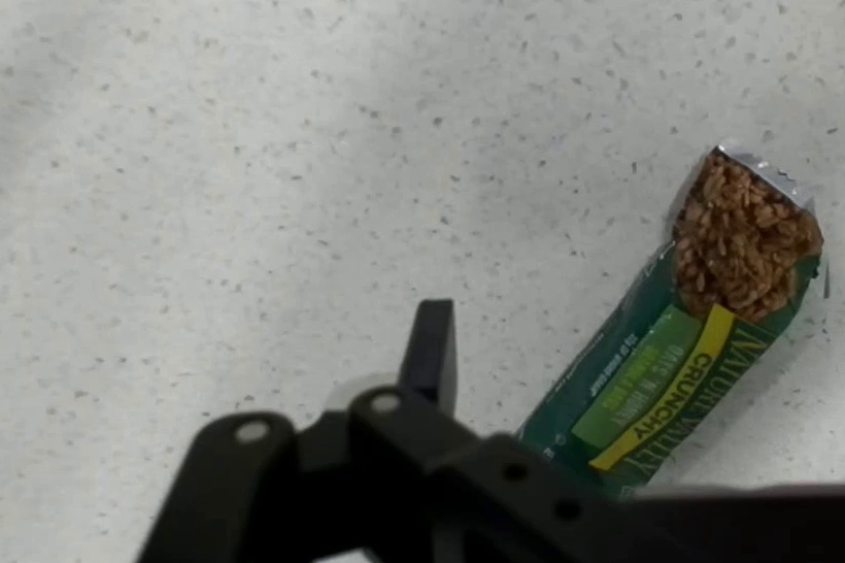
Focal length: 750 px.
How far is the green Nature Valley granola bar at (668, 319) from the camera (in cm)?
22.2
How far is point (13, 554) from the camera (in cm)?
26.7
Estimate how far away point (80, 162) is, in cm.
20.6
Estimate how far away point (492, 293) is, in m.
0.23
